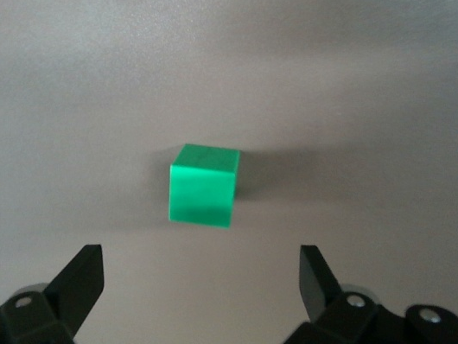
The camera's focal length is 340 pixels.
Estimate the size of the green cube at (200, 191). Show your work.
True size ≈ 4.5 cm
Opposite edges: (197, 223), (206, 147)
Size in pixels = sqrt((206 - 197)^2 + (223 - 147)^2) = 77 px
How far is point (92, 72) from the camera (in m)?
0.204
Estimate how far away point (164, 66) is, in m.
0.196
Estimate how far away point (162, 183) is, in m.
0.222
